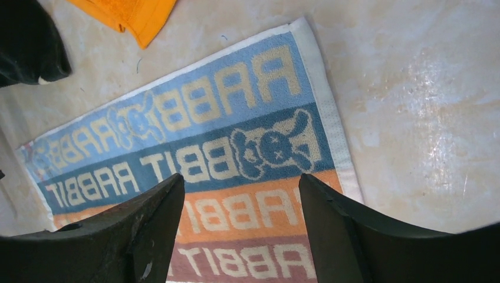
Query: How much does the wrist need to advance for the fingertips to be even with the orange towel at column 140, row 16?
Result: 17.4 cm
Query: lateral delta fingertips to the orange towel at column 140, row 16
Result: Left: 10.3 cm
